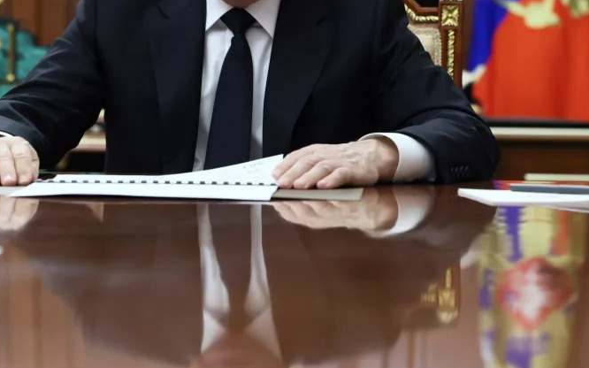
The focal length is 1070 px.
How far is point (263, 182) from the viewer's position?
5.20ft

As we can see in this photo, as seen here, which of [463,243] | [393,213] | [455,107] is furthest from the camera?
[455,107]

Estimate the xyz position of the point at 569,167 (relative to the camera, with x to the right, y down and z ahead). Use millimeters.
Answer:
(879, -53, 3527)

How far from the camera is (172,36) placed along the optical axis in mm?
2178

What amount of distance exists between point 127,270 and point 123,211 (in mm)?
399

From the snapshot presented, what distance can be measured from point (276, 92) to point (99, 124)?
190 centimetres

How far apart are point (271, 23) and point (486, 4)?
2944 mm

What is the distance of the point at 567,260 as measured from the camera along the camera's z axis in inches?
38.3

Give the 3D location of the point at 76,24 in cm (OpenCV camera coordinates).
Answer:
(-47, -34, 225)

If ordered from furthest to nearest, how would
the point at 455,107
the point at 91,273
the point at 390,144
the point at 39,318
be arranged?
the point at 455,107 > the point at 390,144 > the point at 91,273 > the point at 39,318

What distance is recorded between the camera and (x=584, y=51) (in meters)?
4.97

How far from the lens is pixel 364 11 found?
226 cm

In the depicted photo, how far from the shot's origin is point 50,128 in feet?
6.98

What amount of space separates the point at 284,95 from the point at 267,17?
0.20 meters

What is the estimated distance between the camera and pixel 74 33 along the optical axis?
2.24 metres

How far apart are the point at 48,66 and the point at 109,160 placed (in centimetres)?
24

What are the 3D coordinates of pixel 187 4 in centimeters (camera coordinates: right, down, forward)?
(-22, -37, 221)

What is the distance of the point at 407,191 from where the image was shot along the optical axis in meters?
1.67

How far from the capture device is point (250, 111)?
2.09 m

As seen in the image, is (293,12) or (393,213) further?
(293,12)

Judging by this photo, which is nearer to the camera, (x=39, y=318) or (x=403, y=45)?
(x=39, y=318)

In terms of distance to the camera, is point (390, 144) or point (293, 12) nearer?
point (390, 144)

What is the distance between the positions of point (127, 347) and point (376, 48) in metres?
1.72
